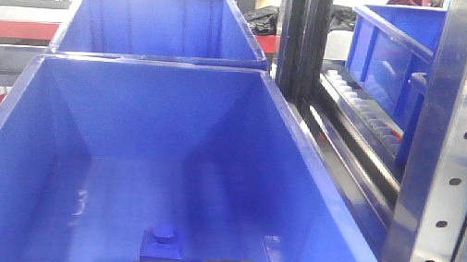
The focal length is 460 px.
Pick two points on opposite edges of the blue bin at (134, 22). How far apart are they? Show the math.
True span: about 34.5 cm
Opposite edges: (68, 17), (251, 31)
Span in pixels = sqrt((251 - 68)^2 + (31 - 17)^2) = 184 px
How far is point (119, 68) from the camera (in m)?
0.690
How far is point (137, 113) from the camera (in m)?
0.726
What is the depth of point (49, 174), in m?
0.687
